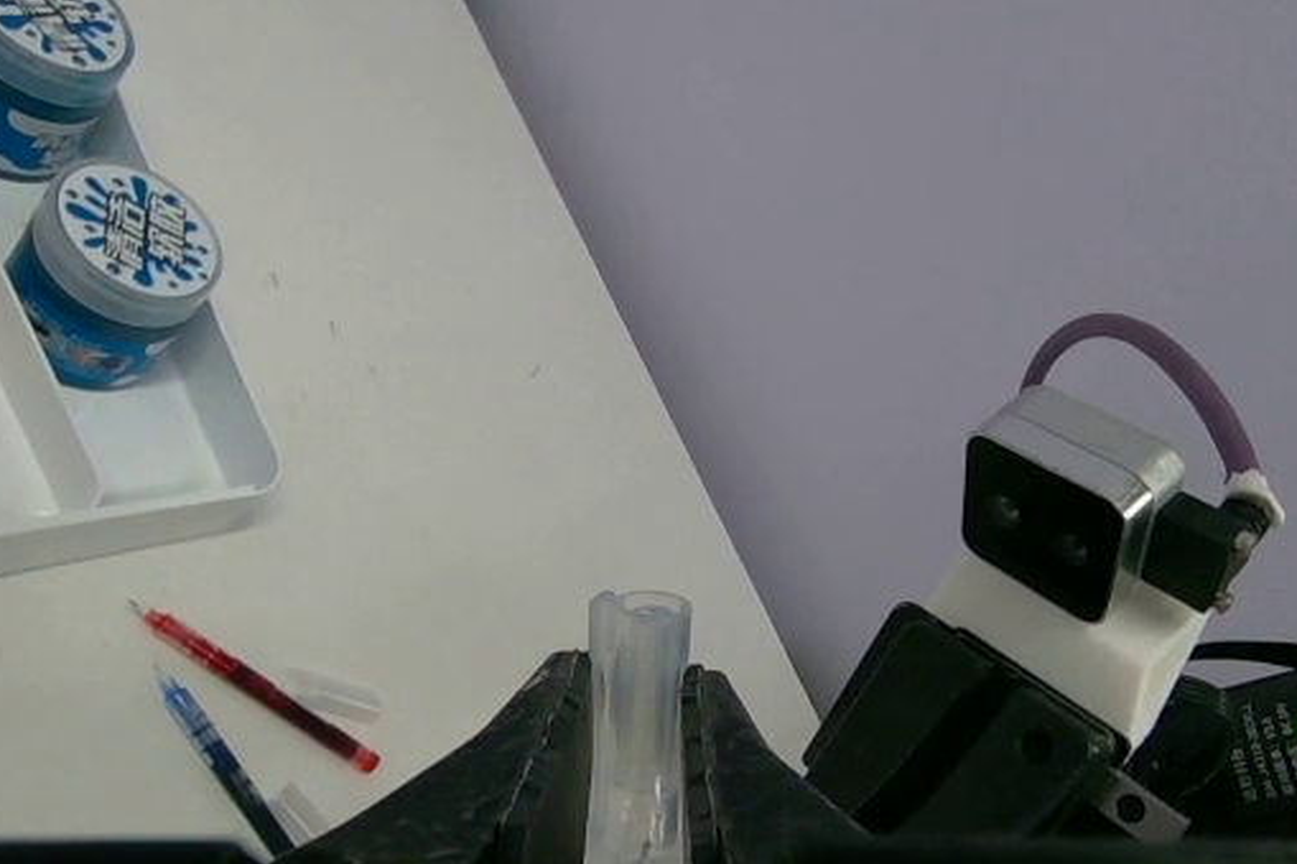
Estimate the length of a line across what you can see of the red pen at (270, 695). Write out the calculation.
Physical size ~ 12.2 cm
Edges: (130, 603), (377, 766)
Apparent size = sqrt((377 - 130)**2 + (766 - 603)**2) = 296 px
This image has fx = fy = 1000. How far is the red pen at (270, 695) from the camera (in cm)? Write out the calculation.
Depth = focal length * physical size / apparent size = 1000 * 12.2 / 296 = 41.2 cm
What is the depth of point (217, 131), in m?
0.526
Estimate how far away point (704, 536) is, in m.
0.721
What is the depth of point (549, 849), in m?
0.096
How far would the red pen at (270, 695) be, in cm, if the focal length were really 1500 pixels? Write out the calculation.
Depth = focal length * physical size / apparent size = 1500 * 12.2 / 296 = 61.8 cm
